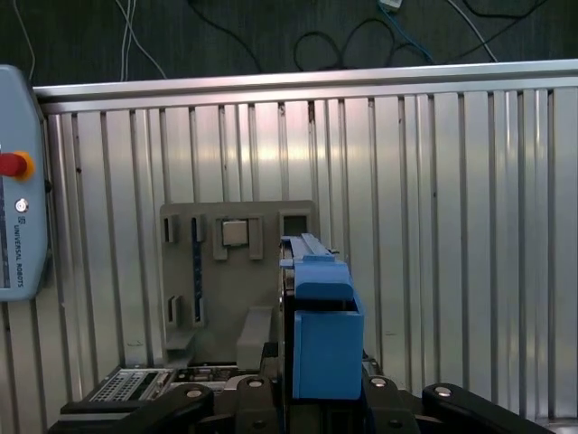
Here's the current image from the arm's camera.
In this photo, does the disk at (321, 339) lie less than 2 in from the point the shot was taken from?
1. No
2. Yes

1

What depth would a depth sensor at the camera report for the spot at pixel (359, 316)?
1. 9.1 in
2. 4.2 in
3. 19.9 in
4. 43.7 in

2

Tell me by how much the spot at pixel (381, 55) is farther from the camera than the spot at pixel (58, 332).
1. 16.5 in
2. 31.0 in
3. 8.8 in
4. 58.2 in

2

